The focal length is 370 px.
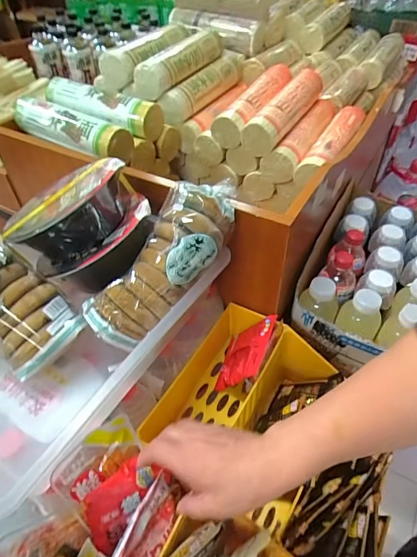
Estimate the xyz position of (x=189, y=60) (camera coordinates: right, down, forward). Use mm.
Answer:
(-36, -423, 716)

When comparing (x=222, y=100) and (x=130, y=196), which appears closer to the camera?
(x=130, y=196)

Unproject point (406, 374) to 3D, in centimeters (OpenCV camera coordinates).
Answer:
(15.1, 7.3, 28.2)

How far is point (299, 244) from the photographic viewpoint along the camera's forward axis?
2.240 feet

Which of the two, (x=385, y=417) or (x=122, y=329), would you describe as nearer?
(x=385, y=417)

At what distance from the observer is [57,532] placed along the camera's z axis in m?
0.367

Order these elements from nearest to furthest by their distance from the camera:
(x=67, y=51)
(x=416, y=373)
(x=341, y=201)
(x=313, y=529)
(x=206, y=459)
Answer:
(x=416, y=373) → (x=206, y=459) → (x=313, y=529) → (x=341, y=201) → (x=67, y=51)

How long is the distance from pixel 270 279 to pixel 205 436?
1.043 ft

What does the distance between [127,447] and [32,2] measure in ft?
8.045

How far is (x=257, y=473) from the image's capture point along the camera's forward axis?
0.314 meters

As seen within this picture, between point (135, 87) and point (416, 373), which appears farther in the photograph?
point (135, 87)

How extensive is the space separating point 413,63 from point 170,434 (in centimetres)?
123.6

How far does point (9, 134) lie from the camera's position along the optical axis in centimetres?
62.2

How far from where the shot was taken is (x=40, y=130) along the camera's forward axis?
0.652 meters

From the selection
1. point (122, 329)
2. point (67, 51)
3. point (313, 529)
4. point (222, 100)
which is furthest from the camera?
point (67, 51)

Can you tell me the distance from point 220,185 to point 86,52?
81.3 cm

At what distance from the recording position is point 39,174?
64.5 cm

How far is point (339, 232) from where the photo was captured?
72.0 centimetres

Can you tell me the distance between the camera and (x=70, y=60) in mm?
1023

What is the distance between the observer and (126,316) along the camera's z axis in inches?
16.35

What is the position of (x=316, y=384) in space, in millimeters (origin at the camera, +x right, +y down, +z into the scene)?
(168, 164, 575)

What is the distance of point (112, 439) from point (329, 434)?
0.230 meters

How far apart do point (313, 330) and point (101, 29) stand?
983 millimetres
